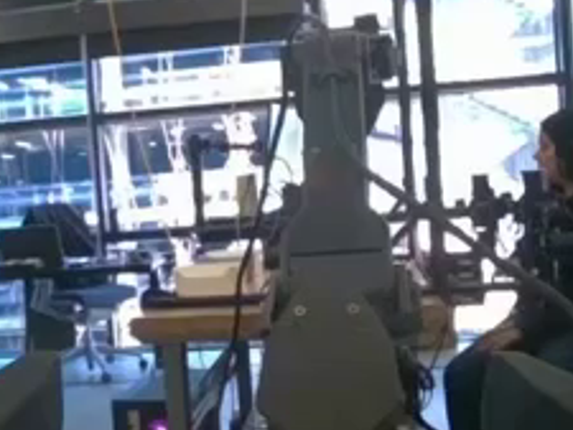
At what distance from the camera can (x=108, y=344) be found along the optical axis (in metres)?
3.992

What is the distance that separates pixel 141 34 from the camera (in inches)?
181.97

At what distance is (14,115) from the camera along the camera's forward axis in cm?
466.1

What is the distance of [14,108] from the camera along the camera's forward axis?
4664mm

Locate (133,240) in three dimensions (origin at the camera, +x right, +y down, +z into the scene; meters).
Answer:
(-0.841, 0.140, 4.448)

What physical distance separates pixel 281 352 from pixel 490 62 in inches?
170.95

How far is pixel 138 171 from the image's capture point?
14.987ft

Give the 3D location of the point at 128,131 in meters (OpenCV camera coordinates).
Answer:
(-0.893, -0.469, 4.581)

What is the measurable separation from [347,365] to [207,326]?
1746 mm

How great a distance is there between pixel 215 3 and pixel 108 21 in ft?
2.030

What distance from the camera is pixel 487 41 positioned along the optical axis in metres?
4.491

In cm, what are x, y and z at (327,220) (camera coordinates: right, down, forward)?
(2.1, 0.3, 46.6)

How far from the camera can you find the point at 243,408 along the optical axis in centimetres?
260.5

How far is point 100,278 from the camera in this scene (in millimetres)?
3996

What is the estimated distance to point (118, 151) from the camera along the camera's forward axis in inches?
180.33

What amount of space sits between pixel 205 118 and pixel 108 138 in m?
0.560
